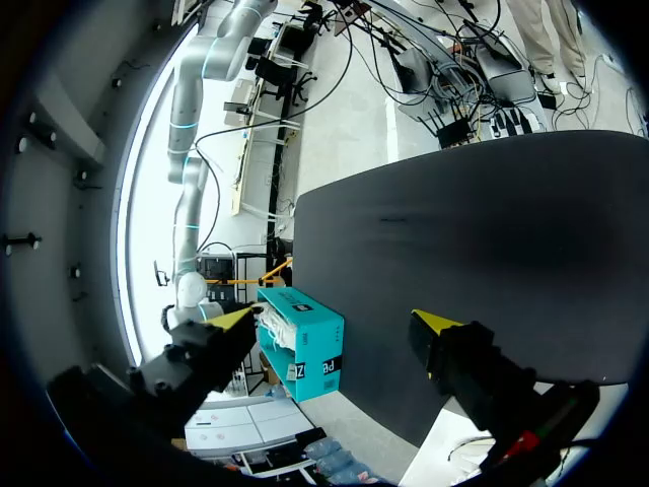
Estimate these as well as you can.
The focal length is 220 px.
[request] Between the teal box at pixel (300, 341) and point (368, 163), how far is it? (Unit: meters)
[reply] 1.505 meters
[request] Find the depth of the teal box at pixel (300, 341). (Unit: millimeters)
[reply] 510 millimeters
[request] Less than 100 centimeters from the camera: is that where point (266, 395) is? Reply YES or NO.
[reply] NO
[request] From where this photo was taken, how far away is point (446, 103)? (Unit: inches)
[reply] 34.9 inches
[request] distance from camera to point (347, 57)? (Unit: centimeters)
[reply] 197.2 centimeters
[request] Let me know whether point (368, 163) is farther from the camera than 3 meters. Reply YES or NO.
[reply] NO
